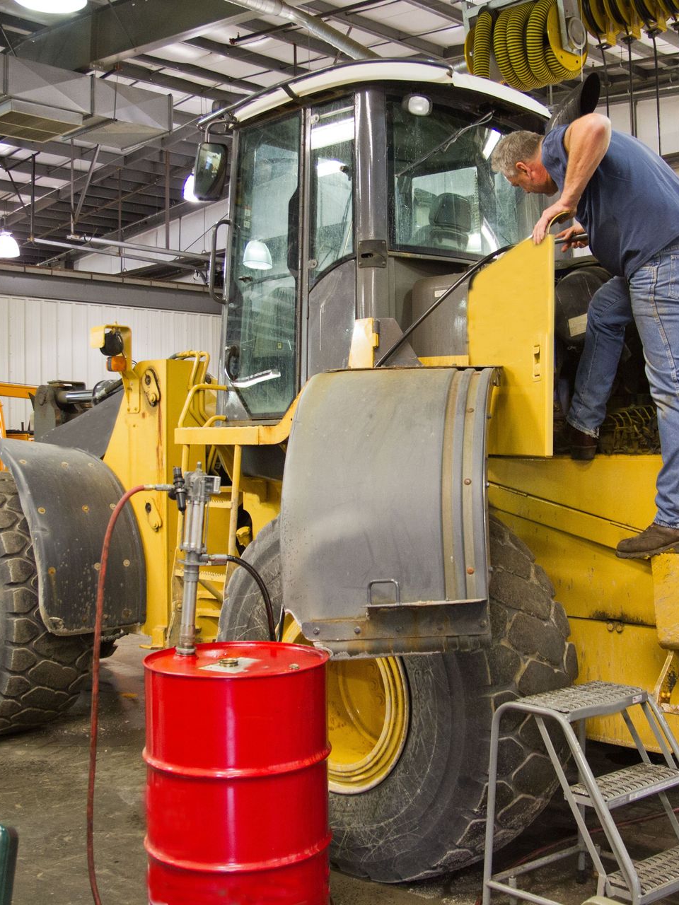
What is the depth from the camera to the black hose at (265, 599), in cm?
321.9
